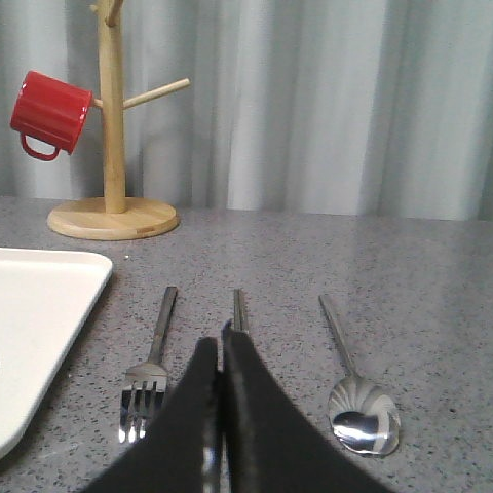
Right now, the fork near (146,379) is 0.175 m from the gripper tips.
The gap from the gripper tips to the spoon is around 0.185 m.
